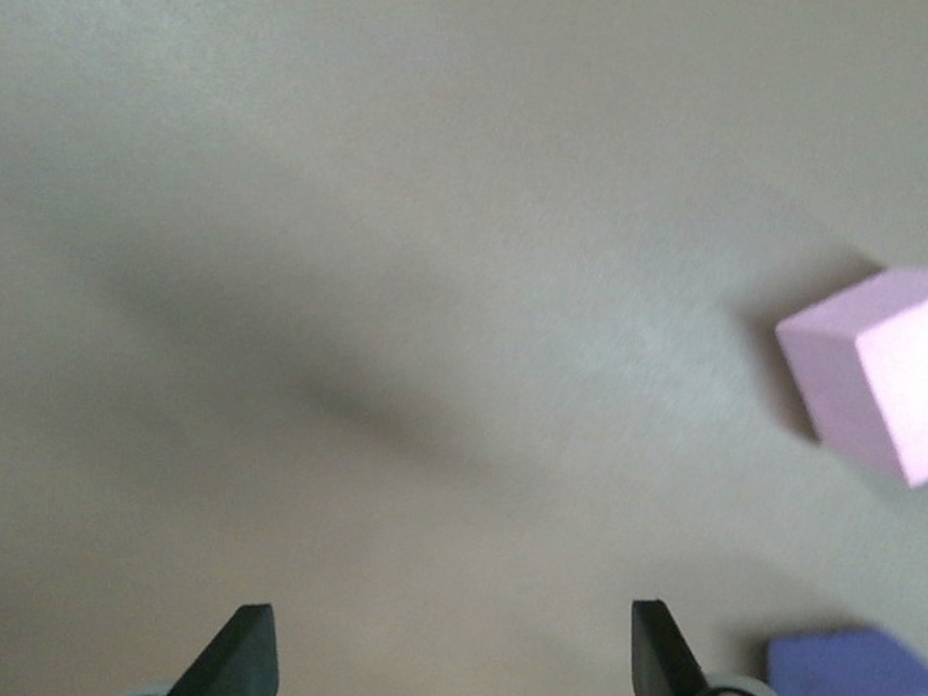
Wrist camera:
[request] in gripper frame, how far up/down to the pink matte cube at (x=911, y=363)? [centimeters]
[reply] 5.5 centimeters up
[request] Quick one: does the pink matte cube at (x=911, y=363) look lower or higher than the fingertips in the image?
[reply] higher
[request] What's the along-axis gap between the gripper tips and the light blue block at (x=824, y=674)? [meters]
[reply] 0.109 meters
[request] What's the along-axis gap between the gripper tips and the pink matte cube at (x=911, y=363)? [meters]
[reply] 0.078 meters
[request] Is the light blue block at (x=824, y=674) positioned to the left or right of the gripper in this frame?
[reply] right
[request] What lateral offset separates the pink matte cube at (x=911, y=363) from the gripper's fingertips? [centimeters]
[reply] 16.1 centimeters right
